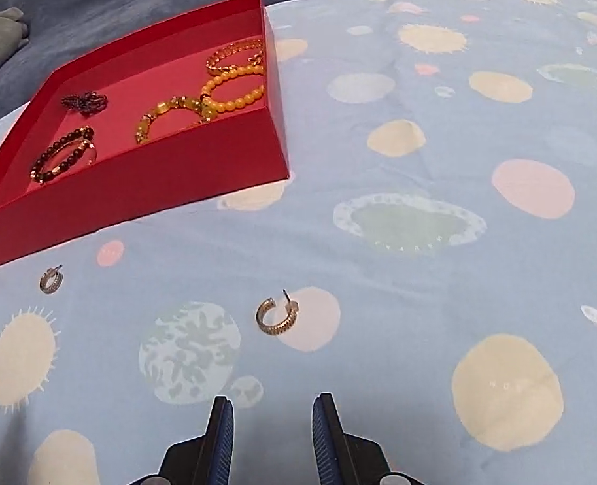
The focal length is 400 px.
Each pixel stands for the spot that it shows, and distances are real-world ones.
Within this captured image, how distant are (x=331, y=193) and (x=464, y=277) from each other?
83mm

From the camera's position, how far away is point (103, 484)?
0.139 meters

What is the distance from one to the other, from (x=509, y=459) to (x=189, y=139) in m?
0.202

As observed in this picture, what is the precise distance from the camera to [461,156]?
215 mm

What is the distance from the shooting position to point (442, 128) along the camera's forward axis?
0.233 meters

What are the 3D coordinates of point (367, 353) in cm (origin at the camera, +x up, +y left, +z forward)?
(-4.4, -2.8, 15.6)

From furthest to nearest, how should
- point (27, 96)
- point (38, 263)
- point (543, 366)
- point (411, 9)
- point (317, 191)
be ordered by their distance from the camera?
point (27, 96), point (411, 9), point (38, 263), point (317, 191), point (543, 366)

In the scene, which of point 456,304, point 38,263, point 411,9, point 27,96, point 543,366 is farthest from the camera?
point 27,96

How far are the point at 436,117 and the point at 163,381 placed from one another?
8.57 inches

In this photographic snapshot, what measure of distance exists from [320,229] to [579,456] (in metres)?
0.156

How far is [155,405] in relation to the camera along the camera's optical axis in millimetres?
159

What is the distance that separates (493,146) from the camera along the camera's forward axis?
21.6 cm

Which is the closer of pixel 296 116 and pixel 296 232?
pixel 296 232

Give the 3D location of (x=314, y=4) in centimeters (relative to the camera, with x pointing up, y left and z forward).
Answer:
(28.2, -2.3, 42.0)

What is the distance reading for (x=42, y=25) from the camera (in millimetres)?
1055

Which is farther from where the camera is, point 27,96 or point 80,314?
point 27,96

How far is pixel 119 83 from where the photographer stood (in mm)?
388

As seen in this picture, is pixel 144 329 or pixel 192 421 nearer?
pixel 192 421

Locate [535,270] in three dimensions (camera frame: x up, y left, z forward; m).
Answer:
(-0.008, -0.108, 0.162)

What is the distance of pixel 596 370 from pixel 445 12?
0.368 metres

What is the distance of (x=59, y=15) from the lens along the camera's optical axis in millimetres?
1049

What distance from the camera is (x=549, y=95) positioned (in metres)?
0.242

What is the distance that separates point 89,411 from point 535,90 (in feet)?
1.134
